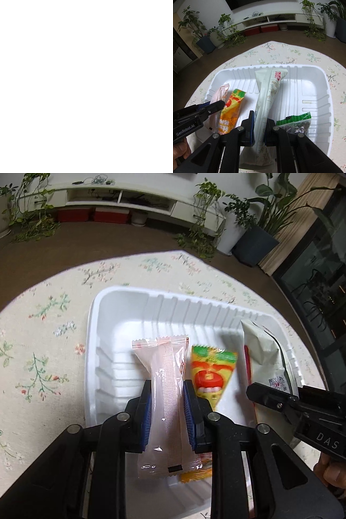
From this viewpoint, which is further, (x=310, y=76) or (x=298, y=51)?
(x=298, y=51)

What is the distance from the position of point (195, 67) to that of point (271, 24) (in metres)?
2.270

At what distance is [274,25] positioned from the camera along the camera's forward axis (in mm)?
1283

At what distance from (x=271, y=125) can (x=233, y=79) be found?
0.178 metres

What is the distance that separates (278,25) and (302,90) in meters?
1.722

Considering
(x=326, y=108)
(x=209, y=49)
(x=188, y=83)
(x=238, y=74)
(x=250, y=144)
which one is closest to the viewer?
(x=250, y=144)

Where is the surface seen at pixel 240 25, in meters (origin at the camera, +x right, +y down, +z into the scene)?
(-0.369, -1.235, 1.284)

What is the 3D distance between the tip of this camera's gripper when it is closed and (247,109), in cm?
4.1

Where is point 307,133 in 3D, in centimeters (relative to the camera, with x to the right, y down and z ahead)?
(8.2, 7.6, 10.3)

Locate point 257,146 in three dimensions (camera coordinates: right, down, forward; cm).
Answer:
(-0.1, 5.9, 6.5)

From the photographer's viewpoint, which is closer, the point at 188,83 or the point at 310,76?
the point at 310,76

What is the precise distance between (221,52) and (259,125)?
1912mm

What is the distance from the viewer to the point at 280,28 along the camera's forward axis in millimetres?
1306

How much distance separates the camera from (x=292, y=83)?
6.38 inches

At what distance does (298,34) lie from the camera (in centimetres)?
111.7

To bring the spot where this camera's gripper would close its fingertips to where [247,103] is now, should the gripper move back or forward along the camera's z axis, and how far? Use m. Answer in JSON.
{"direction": "forward", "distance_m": 0.042}

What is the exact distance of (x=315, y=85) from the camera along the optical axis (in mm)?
138

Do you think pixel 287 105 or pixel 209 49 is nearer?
pixel 287 105

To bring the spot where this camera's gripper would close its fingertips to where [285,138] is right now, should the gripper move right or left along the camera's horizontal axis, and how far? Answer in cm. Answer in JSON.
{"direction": "right", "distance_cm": 2.4}

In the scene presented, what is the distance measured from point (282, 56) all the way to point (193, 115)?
0.247 m

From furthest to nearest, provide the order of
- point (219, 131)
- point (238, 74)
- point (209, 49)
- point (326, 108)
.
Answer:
point (209, 49) → point (238, 74) → point (219, 131) → point (326, 108)

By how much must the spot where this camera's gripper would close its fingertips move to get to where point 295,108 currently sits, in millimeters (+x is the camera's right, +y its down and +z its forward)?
(67, -7, 8)

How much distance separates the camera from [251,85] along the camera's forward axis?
0.625 ft

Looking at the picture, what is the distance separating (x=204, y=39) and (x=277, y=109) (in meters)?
2.248

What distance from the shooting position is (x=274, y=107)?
147mm
